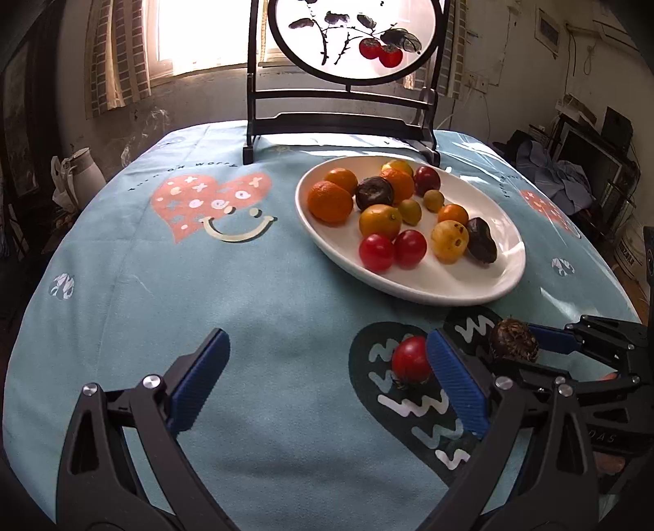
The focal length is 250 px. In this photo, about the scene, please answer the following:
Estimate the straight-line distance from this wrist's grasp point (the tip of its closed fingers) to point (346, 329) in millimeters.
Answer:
47

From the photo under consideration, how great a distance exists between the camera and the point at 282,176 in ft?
1.036

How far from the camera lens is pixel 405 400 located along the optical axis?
139 millimetres

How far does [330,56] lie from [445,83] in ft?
2.366

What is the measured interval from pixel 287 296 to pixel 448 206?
0.600ft

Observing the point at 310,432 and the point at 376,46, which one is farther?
the point at 376,46

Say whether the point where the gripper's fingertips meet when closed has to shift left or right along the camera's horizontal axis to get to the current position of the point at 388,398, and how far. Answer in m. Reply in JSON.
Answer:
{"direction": "right", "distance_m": 0.040}

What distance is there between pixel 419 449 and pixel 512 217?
0.345m

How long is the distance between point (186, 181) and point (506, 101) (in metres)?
1.521

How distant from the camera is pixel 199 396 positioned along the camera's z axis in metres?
0.076

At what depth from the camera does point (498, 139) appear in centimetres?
104.9

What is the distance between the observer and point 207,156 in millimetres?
370

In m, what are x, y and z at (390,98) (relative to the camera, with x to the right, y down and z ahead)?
(0.119, -0.299, 0.388)

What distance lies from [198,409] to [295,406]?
7.5 centimetres

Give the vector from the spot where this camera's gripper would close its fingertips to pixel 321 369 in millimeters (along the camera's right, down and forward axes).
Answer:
(-4, 37, 22)

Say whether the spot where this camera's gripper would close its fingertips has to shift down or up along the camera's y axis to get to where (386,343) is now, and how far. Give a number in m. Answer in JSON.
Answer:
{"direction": "down", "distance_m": 0.025}

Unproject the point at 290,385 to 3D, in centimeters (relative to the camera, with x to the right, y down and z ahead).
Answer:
(-2.3, 7.9, 14.3)

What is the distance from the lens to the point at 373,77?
1.158 ft

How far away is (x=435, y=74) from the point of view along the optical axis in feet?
1.161

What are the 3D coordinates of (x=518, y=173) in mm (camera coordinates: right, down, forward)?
(465, -209, 455)

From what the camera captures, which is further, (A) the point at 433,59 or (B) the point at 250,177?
(A) the point at 433,59

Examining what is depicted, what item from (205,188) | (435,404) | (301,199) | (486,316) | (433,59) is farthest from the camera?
(433,59)

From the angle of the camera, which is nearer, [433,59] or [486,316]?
[486,316]

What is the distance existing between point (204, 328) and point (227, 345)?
6.5cm

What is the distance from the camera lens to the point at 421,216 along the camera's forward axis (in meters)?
0.257

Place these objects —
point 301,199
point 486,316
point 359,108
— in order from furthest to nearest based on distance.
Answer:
point 359,108 → point 301,199 → point 486,316

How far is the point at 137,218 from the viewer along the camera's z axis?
0.225m
